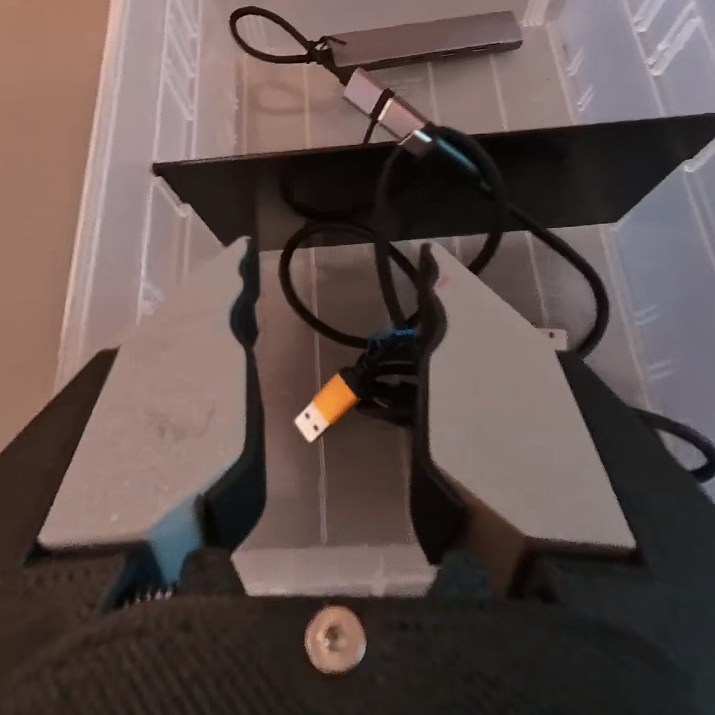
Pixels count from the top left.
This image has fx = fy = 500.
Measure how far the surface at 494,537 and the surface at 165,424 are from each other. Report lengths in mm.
Roughly 50 mm.

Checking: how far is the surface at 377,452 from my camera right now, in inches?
Around 8.7 in.

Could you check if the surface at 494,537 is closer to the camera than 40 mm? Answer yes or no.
No.

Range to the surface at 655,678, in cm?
Somewhere near 5.3 cm.

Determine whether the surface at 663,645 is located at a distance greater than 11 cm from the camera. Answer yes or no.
No.

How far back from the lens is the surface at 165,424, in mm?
Somewhere near 79 mm.

